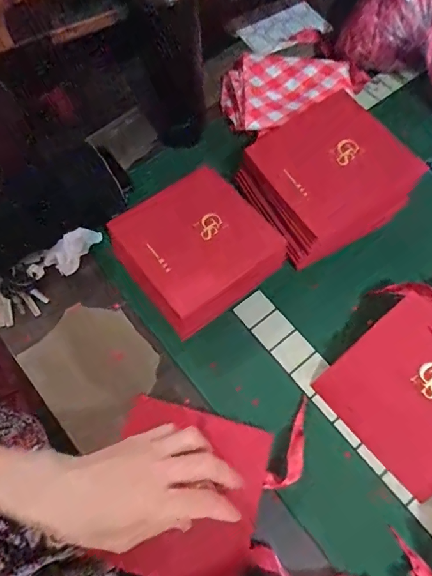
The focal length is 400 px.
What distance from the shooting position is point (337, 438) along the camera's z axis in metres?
0.391

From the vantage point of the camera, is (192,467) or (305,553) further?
(305,553)

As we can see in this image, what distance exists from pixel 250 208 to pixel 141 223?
0.392 ft

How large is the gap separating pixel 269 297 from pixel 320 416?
0.135 meters

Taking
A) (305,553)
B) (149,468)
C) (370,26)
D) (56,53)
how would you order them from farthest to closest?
(370,26) > (56,53) > (305,553) > (149,468)

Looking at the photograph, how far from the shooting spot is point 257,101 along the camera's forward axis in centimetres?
51.2

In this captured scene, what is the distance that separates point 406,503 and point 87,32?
0.565 metres

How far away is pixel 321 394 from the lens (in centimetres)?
40.2

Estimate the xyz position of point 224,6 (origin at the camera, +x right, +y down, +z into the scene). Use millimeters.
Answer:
(12, -380, 540)

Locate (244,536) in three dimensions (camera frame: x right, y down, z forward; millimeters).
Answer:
(24, 213, 344)

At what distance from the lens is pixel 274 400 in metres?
0.397

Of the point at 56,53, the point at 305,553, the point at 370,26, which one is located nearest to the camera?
the point at 305,553

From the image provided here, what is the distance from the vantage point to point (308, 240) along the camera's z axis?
0.433 m

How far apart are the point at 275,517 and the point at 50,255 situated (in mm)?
357

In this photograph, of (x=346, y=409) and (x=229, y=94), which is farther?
(x=229, y=94)

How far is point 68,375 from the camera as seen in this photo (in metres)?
0.432

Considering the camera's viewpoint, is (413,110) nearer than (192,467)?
No

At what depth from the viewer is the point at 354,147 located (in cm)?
43.4

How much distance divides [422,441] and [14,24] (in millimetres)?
558

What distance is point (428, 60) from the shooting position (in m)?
0.518

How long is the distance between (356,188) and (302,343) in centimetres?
17.7

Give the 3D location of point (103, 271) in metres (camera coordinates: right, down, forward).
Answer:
(-0.126, -0.019, 0.451)

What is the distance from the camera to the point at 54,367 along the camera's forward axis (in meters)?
0.432
